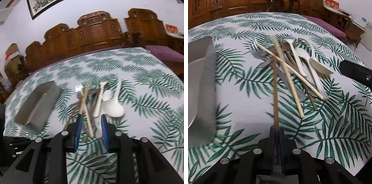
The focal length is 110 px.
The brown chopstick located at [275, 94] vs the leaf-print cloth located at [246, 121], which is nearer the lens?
The leaf-print cloth
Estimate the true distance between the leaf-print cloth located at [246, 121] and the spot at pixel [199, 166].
9.4 cm
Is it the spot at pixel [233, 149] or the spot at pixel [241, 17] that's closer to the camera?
The spot at pixel [233, 149]
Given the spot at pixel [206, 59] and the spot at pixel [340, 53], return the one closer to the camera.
The spot at pixel [206, 59]
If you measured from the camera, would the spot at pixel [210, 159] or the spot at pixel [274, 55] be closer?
The spot at pixel [210, 159]
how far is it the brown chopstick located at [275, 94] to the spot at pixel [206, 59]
12.2 cm
